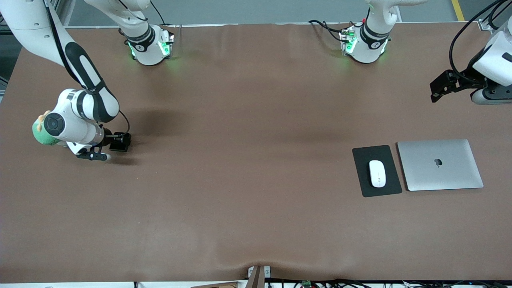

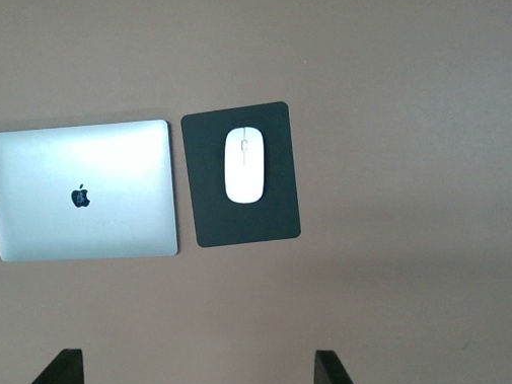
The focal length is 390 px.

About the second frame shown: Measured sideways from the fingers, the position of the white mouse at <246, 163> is four centimetres to the right.
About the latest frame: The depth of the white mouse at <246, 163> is fifty-eight centimetres.
